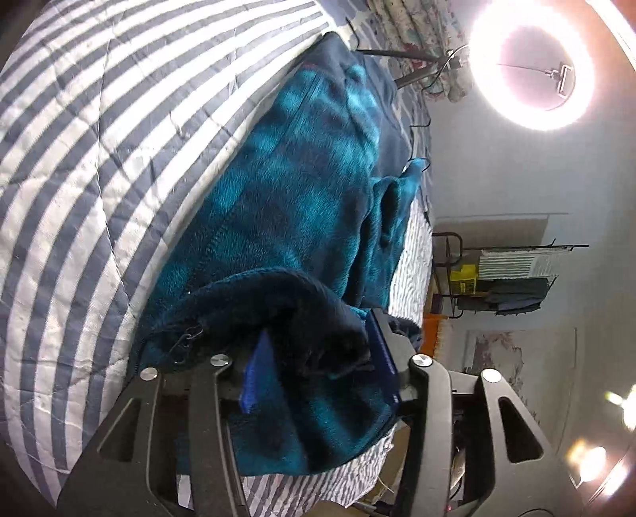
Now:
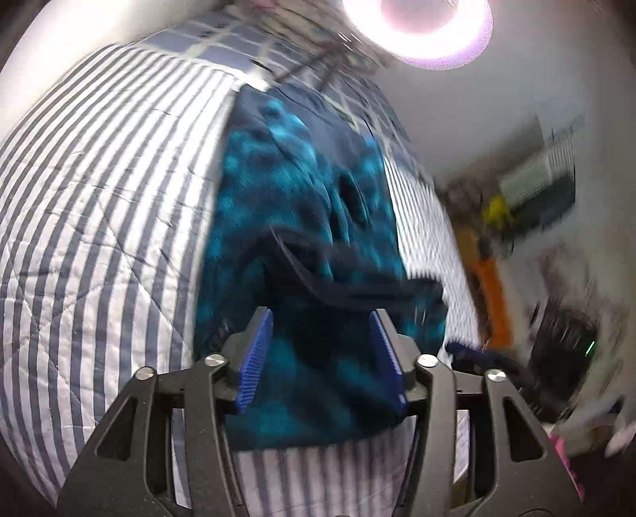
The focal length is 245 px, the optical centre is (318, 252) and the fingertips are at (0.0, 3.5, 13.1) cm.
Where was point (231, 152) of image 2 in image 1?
[294, 89]
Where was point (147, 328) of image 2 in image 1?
[85, 268]
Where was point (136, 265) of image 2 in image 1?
[107, 166]
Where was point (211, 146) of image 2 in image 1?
[273, 70]
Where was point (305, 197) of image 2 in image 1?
[359, 188]
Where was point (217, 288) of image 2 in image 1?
[205, 252]
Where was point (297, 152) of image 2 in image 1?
[367, 131]
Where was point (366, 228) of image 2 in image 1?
[386, 248]
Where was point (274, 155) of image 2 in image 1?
[343, 120]
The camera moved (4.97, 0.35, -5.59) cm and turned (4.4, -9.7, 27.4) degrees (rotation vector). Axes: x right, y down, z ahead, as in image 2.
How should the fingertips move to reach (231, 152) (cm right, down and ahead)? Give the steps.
In image 1: (294, 89)
Lens distortion: noticeable, but triangulation still works here
Corrected for the turn = (294, 89) rotated by (-4.4, 9.7, -27.4) degrees = (271, 136)
Parallax in x = 271 - 231 = 40 px
Pixels from centre = 271 - 318 = -47 px
Depth = (focal length * move right - pixels from centre * move ahead) / parallax = (245 * 4.97 - (-47) * (-5.59)) / 40 = (1217.65 - 262.73) / 40 = 954.92 / 40 = 23.9 cm
Right of the camera ~ -9.5 cm
Down from the camera ~ -10.8 cm
From the fingertips = (right, down, depth) - fingertips = (-9.5, -10.8, 23.9) - (0.0, 3.5, 13.1) = (-9.5, -14.3, 10.8) cm
Between the fingers? no
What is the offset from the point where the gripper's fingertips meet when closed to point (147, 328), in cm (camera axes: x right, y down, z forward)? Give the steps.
In image 1: (85, 268)
Lens distortion: too large to triangulate
Depth ~ 14.6 cm
Right of the camera ~ -12.9 cm
Down from the camera ~ 5.8 cm
From the fingertips = (right, down, depth) - fingertips = (-12.9, 5.8, 14.6) - (0.0, 3.5, 13.1) = (-12.9, 2.3, 1.5) cm
Between the fingers? no
